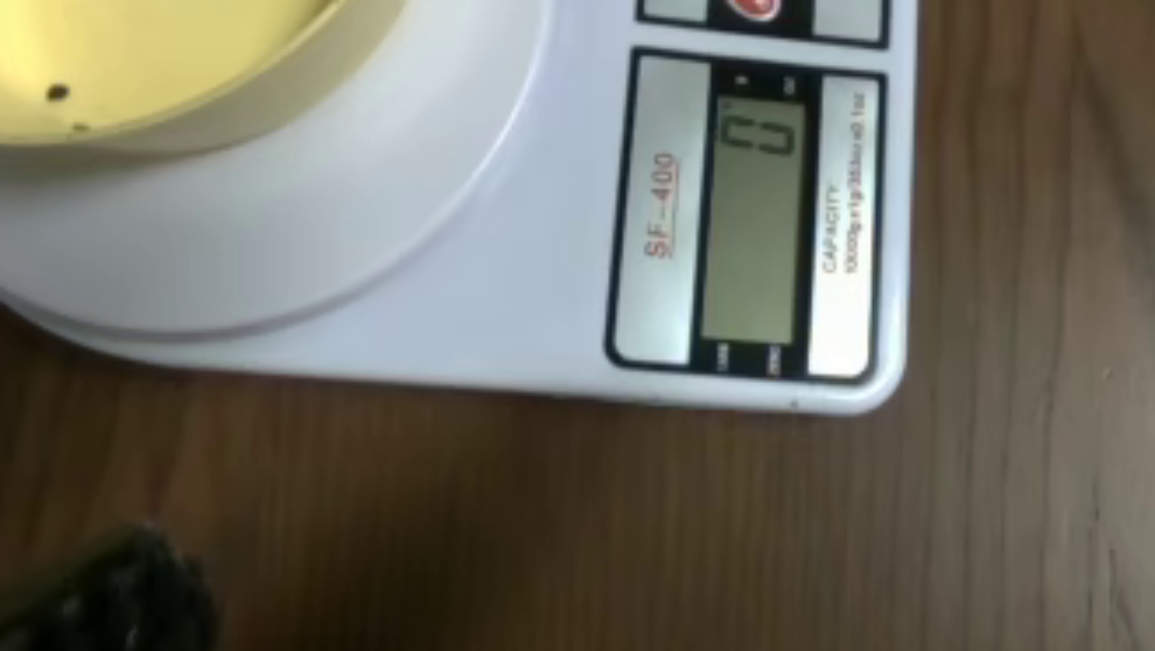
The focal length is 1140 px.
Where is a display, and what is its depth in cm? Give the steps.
Position in the image: (754, 124)
Opposite edges: (747, 342), (763, 101)
Span in the image = sqrt((763 - 747)**2 + (342 - 101)**2) = 242 px
Real span ~ 5.2 cm
Distance from the camera = focal length * real span / span in the image = 1140 * 5.2 / 242 = 24.5 cm
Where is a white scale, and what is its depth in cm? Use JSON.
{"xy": [582, 211], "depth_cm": 23.6}
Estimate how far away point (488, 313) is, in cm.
23.0
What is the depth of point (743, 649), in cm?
23.6
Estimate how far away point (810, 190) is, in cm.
24.3
